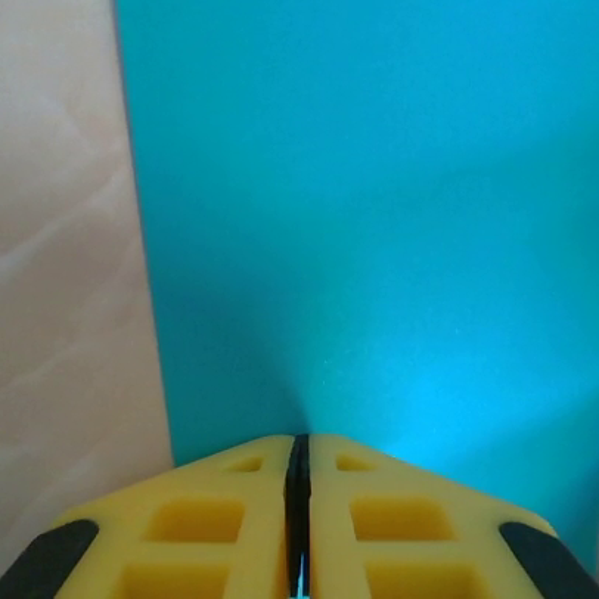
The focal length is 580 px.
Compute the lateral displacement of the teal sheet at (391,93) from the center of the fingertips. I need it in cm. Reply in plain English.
It comes to 1.5 centimeters right.
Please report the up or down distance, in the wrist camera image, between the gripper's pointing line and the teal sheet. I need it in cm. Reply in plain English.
Target offset 5.4 centimeters up.
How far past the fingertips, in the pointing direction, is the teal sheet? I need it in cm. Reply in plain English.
I'd say 2.2 centimeters.
